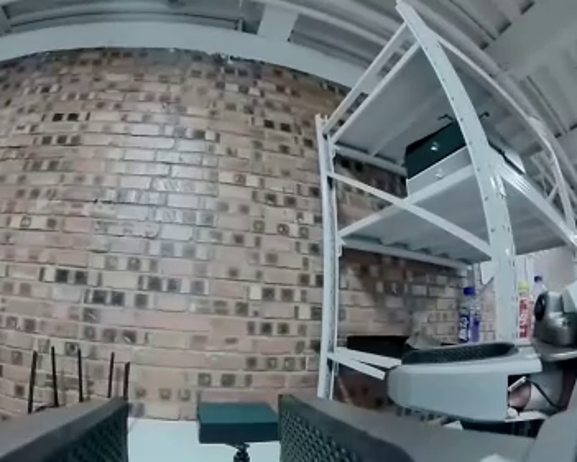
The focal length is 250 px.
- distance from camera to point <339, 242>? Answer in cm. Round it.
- 95 cm.
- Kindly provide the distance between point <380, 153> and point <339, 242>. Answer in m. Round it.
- 0.55 m.
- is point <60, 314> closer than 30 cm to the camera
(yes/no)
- No.
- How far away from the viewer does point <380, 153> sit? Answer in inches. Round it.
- 48 in.
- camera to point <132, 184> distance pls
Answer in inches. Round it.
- 30 in.
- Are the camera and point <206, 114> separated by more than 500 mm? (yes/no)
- Yes.
